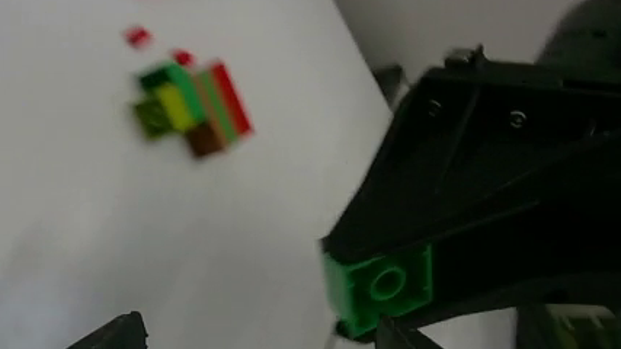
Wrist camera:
Q: Which way, closer to the camera or farther from it, must the green lego at pixel column 389, row 285 be carried to arrive at the lego block at pixel column 150, row 111?
A: farther
Q: In the picture, would the lego block at pixel column 150, row 111 be moved right or left to get to the green lego at pixel column 389, row 285?
A: right
Q: With the lego block at pixel column 150, row 111 as the reference, is the green lego at pixel column 389, row 285 down or up on screen?
A: down
